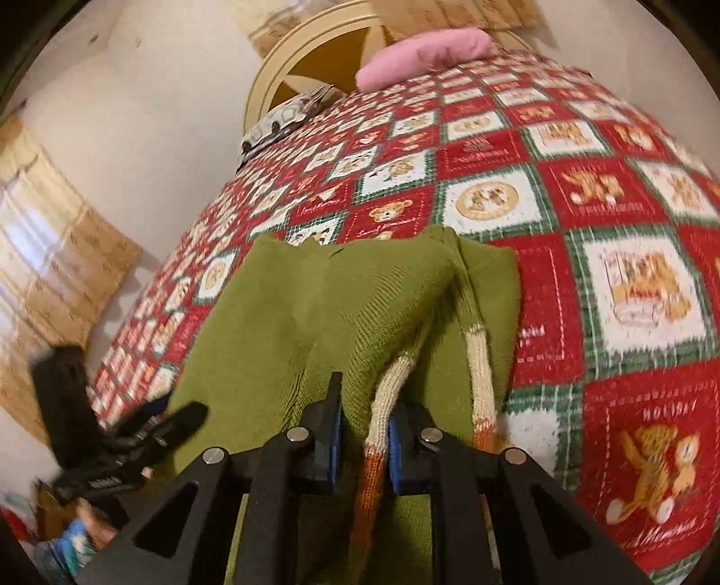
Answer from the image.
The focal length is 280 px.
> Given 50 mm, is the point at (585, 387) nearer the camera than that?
no
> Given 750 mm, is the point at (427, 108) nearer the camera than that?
yes
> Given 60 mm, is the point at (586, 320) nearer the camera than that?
no
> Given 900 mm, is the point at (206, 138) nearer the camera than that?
no
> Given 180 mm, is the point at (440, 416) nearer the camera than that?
yes
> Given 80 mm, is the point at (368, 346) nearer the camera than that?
no
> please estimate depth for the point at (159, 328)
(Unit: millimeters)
416 mm
